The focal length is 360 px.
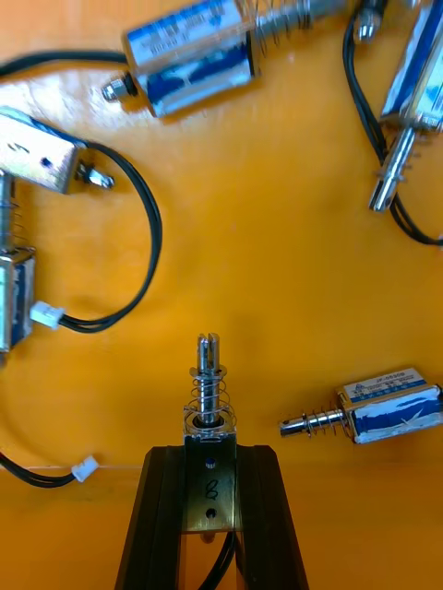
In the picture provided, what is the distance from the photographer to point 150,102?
9.0 centimetres

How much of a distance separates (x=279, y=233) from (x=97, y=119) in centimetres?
6.3

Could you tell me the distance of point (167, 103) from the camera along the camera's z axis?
0.301 feet

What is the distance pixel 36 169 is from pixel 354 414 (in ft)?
0.39

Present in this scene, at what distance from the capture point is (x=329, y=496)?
0.13m

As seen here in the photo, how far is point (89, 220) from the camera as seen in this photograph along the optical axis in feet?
0.36

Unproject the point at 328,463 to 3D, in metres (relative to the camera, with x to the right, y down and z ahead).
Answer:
(0.044, 0.068, 0.138)

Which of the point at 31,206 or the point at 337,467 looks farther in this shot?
the point at 337,467

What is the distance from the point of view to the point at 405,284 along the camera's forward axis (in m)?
0.12

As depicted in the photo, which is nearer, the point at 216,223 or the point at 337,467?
the point at 216,223

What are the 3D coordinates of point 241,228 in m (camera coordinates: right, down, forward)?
(0.009, -0.018, 0.112)

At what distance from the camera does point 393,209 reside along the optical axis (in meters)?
0.11

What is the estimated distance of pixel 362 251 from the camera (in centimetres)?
11.5

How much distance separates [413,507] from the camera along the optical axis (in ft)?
0.41

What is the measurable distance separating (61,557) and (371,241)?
13.6cm

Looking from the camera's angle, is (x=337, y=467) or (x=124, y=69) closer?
(x=124, y=69)

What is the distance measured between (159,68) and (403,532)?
153 millimetres

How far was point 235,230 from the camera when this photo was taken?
0.11m

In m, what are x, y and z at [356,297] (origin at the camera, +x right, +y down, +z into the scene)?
(0.047, 0.004, 0.119)

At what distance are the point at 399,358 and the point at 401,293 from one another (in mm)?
24

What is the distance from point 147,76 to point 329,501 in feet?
0.47
